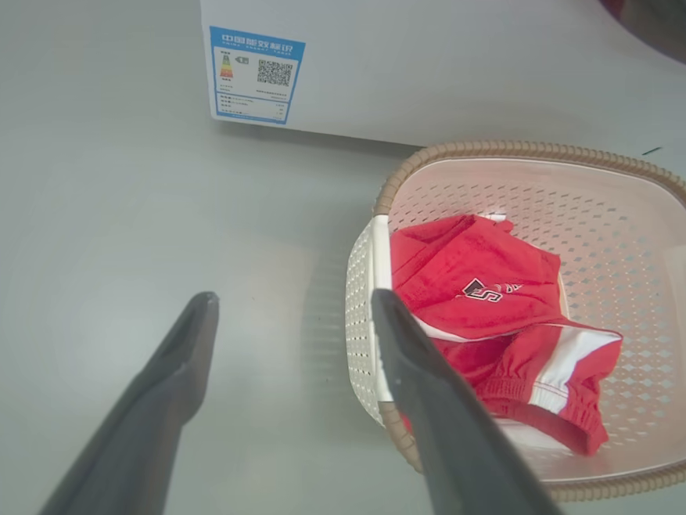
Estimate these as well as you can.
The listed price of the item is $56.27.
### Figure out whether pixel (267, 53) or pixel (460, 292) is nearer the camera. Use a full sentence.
Weighing pixel (460, 292) against pixel (267, 53) for camera distance, the nearer is pixel (267, 53).

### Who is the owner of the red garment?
The photo cannot tell.

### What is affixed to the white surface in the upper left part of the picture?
An energy label with a QR code.

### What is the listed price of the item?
The listed price of the item is $56.27.

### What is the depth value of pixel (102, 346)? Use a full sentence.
From the look of it, pixel (102, 346) is 31.9 centimeters from the camera.

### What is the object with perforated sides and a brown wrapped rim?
The object is a laundry basket.

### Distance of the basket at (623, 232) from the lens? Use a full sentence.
In this image, the depth of the basket at (623, 232) is roughly 37.6 centimeters.

